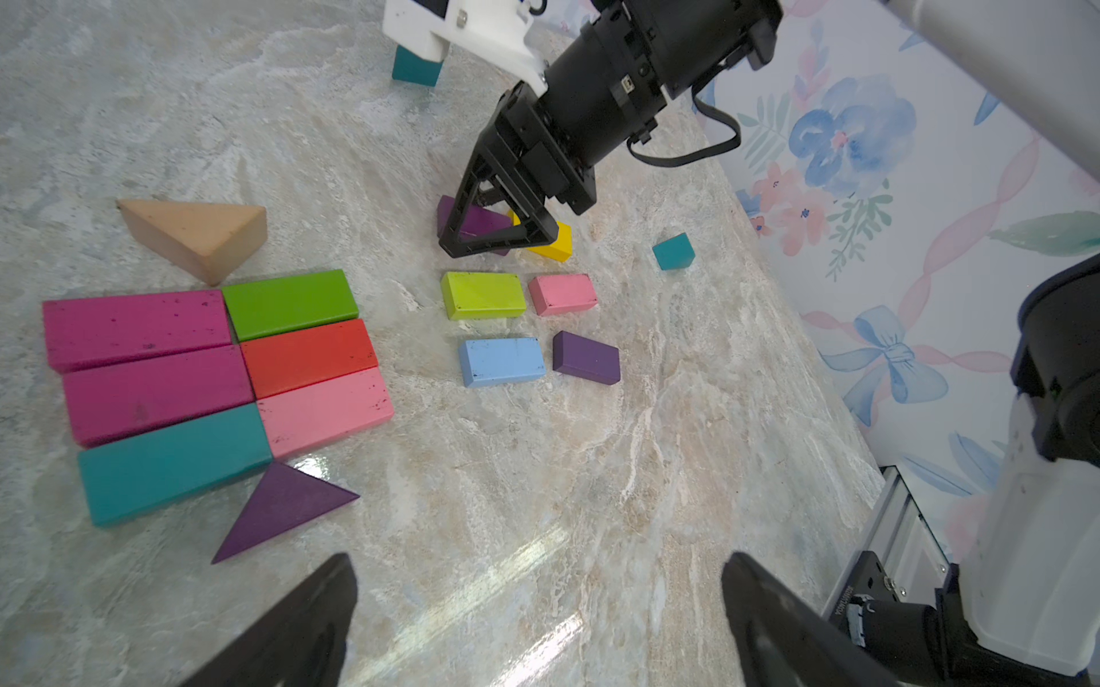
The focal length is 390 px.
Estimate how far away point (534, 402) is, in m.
0.29
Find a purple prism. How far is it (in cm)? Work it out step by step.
Pixel: (280, 510)
Opposite edges: (262, 477), (286, 531)
Apparent size = sqrt((286 - 262)^2 + (531 - 477)^2) = 59 px
True size: about 2.4 cm
Distance from the camera = focal length * true size / apparent size = 390 * 2.4 / 59 = 15.9 cm
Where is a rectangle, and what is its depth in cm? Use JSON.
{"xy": [238, 368], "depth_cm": 19.0}
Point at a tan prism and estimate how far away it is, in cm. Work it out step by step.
Pixel: (197, 235)
Opposite edges: (189, 272), (193, 203)
Apparent size = sqrt((193 - 189)^2 + (272 - 203)^2) = 69 px
True size: about 3.3 cm
Distance from the camera = focal length * true size / apparent size = 390 * 3.3 / 69 = 18.7 cm
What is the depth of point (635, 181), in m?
0.48
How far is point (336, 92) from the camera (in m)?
0.29
